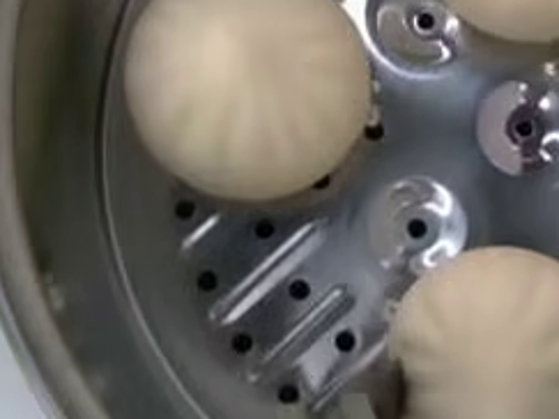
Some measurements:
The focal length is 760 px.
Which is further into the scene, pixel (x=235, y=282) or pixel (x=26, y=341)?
pixel (x=235, y=282)

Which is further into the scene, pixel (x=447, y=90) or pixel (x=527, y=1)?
pixel (x=447, y=90)

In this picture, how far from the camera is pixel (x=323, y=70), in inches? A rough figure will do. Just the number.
9

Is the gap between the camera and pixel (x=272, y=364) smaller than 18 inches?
Yes

